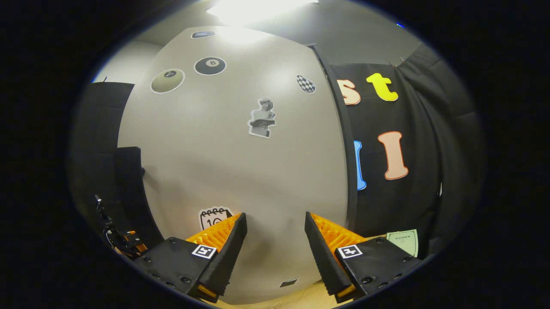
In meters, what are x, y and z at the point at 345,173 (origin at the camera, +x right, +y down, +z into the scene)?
(0.129, 0.032, 0.231)

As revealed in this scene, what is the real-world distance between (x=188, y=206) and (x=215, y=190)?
36 millimetres

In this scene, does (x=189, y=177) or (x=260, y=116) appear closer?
(x=189, y=177)

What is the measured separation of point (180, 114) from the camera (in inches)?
4.53

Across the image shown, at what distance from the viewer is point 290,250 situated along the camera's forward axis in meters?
0.167

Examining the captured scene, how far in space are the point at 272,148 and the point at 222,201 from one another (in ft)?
0.306

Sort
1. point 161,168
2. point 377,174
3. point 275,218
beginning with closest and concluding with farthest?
point 161,168 → point 275,218 → point 377,174

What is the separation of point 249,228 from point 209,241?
0.069m

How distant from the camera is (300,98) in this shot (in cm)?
20.1

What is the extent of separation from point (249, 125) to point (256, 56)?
15.1 centimetres

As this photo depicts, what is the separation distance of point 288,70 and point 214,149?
20.4 centimetres

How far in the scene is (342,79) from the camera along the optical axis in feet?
2.304

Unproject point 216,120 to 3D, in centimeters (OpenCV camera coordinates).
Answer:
(-6.6, -4.7, 13.6)

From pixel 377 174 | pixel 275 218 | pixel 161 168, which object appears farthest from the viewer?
pixel 377 174

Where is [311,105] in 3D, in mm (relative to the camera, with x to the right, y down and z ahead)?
(59, -98, 207)

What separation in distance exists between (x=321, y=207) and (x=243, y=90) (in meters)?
0.222

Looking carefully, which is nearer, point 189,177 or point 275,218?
point 189,177

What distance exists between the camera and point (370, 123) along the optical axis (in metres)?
0.621

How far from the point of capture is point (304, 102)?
202mm

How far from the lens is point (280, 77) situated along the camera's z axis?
191mm

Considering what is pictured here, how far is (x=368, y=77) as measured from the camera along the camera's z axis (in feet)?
2.054

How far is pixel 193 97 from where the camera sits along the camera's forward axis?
123 millimetres
